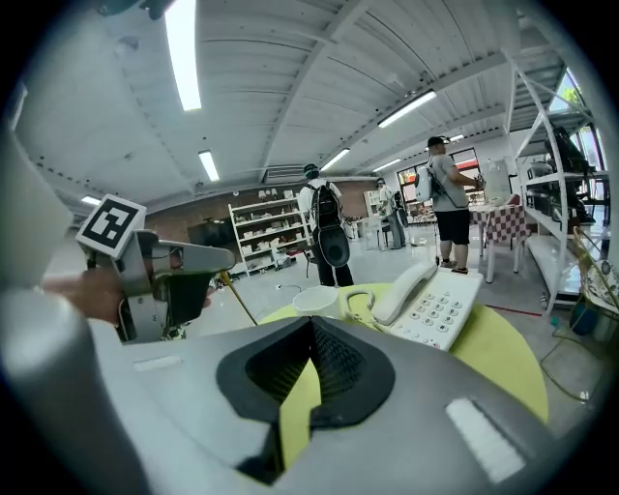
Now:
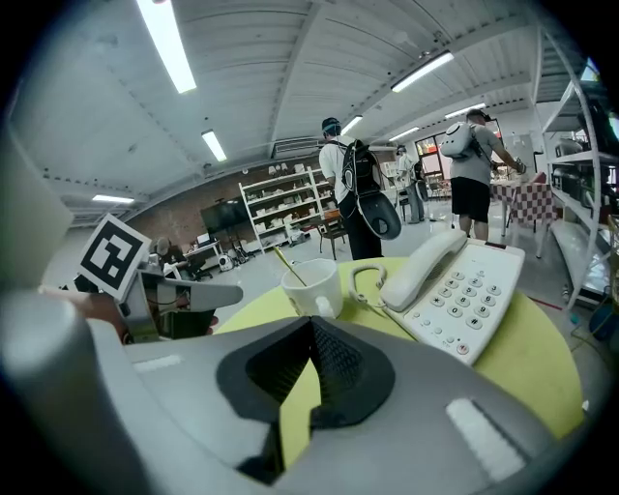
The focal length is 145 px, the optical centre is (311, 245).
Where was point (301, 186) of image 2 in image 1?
[289, 211]
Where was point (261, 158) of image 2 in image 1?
[252, 181]
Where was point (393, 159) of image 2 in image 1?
[376, 188]
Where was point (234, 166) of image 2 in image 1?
[225, 187]
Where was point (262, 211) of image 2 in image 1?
[249, 233]
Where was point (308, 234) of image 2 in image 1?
[294, 258]
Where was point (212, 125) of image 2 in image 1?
[209, 145]
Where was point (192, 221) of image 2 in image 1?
[178, 238]
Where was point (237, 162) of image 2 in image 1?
[228, 184]
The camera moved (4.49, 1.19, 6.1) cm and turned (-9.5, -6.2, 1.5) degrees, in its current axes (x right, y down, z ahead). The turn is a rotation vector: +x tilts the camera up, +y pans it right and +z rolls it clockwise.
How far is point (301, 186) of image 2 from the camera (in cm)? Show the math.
Match in image 1: (289, 211)
Lens distortion: small
With the camera's turn undone = (289, 211) rotated by (9.5, 6.2, -1.5) degrees = (303, 185)
Parallax in x = 303 - 301 = 2 px, too small to triangulate
Estimated depth ~ 403.2 cm
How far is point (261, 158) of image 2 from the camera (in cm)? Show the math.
Match in image 1: (252, 181)
Lens distortion: too large to triangulate
Estimated depth ~ 370.4 cm
